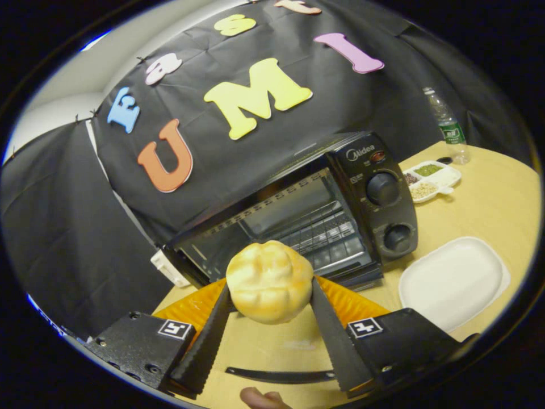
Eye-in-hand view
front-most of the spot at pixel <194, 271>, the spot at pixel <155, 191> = The spot at pixel <194, 271>
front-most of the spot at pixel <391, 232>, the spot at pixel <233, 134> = The spot at pixel <391, 232>
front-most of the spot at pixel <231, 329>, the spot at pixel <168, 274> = The spot at pixel <231, 329>
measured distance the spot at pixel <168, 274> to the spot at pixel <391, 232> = 60 centimeters
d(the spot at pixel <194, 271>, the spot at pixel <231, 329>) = 16 centimeters
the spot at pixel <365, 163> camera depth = 16 centimeters
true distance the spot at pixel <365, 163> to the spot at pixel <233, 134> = 58 centimeters
